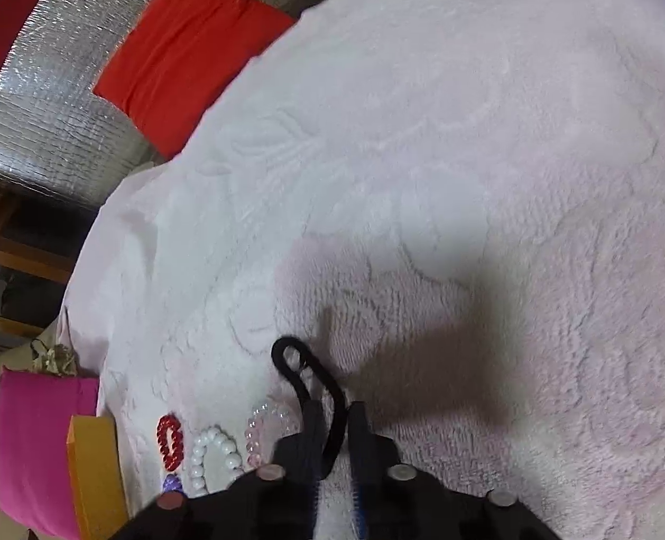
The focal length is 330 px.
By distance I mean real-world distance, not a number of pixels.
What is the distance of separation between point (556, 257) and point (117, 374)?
50.7cm

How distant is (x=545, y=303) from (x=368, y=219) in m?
0.090

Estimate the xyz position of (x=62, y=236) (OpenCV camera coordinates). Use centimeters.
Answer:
(-85.6, -15.3, 77.4)

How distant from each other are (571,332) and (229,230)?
0.229m

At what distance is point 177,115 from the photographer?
574 millimetres

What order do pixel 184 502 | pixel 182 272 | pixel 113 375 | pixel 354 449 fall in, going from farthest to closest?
pixel 113 375, pixel 182 272, pixel 354 449, pixel 184 502

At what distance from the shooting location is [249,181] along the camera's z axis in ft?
0.830

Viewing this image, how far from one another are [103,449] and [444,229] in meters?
0.453

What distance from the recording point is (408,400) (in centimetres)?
11.6

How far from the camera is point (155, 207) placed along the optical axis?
0.451 meters

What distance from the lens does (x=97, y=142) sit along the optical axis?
0.726 meters

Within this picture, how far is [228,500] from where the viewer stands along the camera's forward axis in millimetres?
63

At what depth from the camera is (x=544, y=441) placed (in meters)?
0.080

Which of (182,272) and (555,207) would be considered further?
(182,272)

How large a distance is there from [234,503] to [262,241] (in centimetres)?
16.1

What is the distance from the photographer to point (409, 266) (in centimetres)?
13.6

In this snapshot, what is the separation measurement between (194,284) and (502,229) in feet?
0.757

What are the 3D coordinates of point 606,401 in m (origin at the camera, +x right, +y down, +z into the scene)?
(0.090, 0.038, 0.071)

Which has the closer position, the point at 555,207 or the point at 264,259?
the point at 555,207

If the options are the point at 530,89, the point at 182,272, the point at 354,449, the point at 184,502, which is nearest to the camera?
the point at 184,502

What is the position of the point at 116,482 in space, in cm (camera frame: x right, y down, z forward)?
(-28.2, 25.7, 27.9)

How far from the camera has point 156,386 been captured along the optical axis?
0.861 feet

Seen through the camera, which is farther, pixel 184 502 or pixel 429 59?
pixel 429 59
